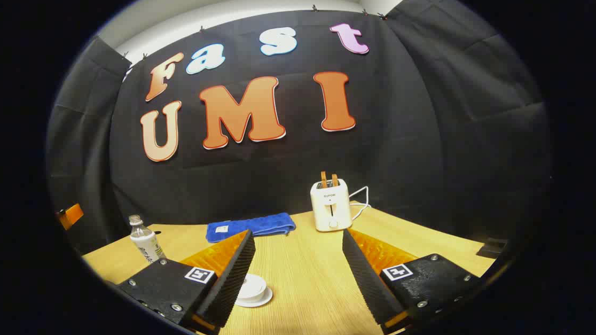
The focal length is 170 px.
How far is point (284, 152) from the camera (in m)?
0.777
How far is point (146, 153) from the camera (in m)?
0.661
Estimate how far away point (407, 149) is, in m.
0.745
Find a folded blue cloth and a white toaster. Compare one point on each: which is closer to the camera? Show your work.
Folded blue cloth: pixel (251, 226), depth ≈ 61.6 cm
White toaster: pixel (330, 205), depth ≈ 53.3 cm
Comparison: 53.3 < 61.6
Answer: white toaster
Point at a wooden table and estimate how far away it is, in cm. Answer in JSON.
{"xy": [298, 259], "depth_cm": 36.7}
